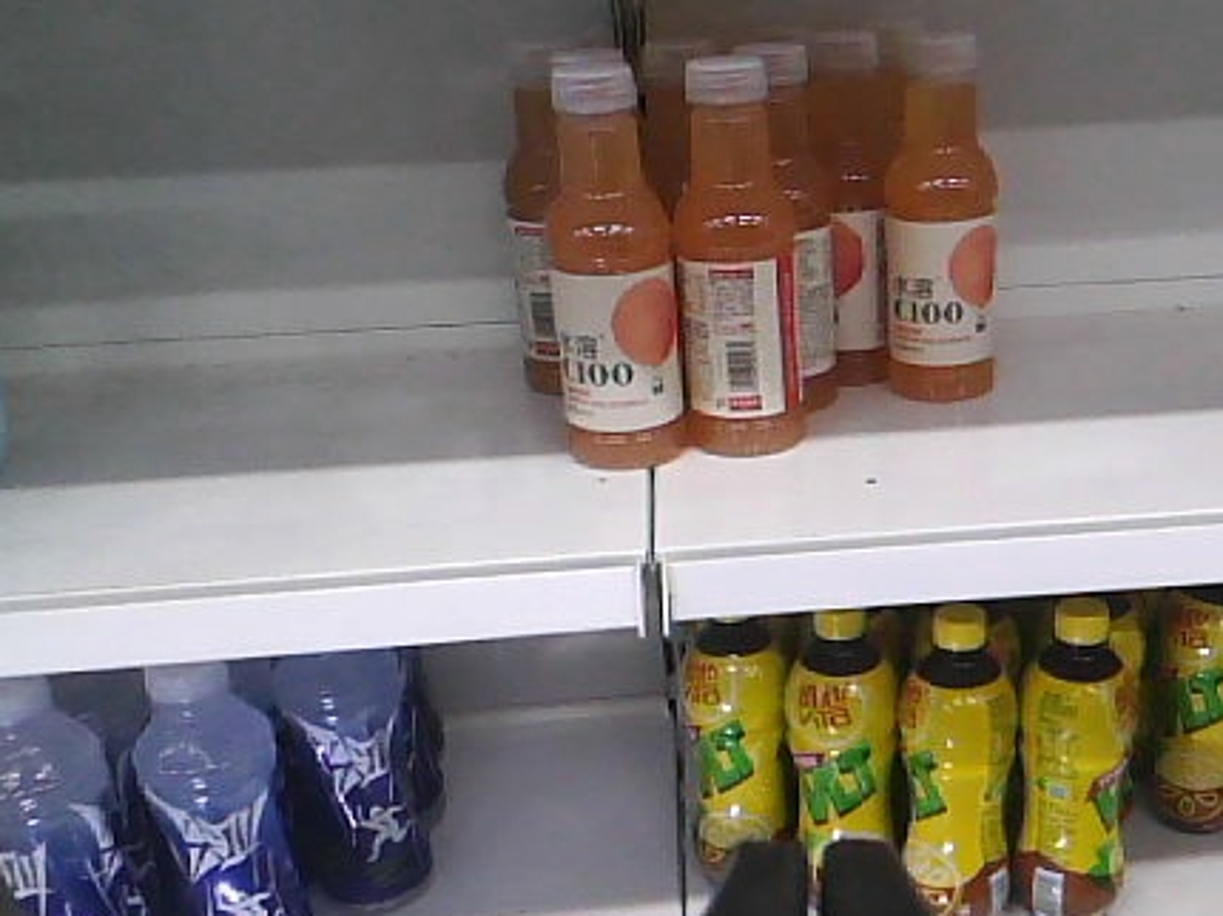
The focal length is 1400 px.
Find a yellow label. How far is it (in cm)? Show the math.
Pixel: (732, 692)
Endpoints: (698, 761), (780, 758)
Size in pixels = √((780 − 698)² + (761 − 758)²) = 82 px
Physical size ≈ 5.0 cm
Depth = focal length × physical size ÷ size in pixels = 1400 × 5.0 ÷ 82 = 85.4 cm
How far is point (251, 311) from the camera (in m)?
0.92
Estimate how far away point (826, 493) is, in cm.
70.8
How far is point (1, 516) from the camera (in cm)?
71.1
